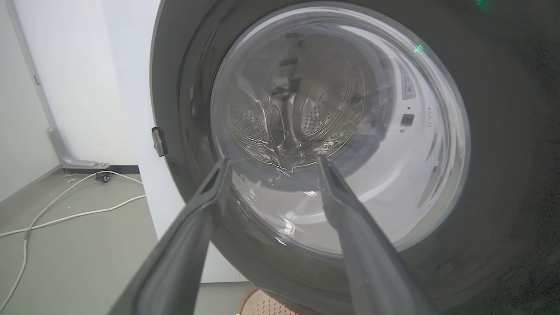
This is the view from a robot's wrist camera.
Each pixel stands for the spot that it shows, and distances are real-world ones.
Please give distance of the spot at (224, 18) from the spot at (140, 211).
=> 32.6in
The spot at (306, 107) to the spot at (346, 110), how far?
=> 3.2in
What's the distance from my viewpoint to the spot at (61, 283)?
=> 22.2in
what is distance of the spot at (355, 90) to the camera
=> 15.9in
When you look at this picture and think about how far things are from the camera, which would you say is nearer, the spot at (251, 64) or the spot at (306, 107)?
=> the spot at (251, 64)
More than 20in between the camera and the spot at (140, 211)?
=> yes
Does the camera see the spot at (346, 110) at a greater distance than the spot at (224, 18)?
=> yes
